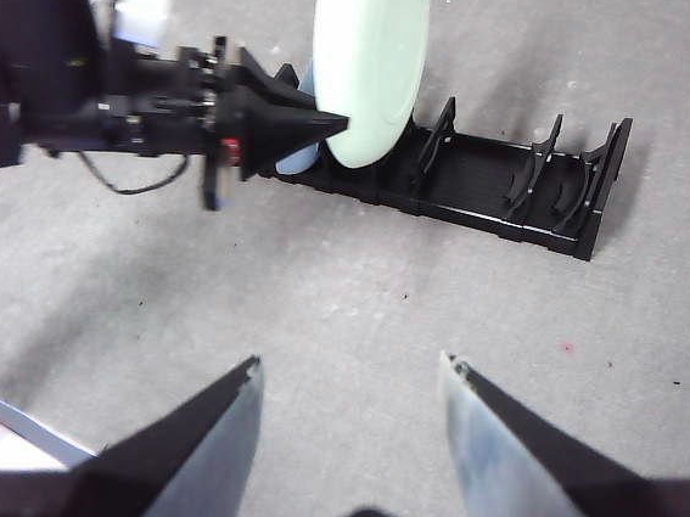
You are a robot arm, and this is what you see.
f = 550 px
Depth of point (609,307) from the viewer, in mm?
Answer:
501 mm.
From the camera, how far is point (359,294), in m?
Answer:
0.568 m.
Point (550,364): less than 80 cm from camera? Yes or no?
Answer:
Yes.
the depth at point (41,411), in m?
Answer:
0.580 m.
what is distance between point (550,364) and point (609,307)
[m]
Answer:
0.079 m.
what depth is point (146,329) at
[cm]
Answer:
60.5 cm.
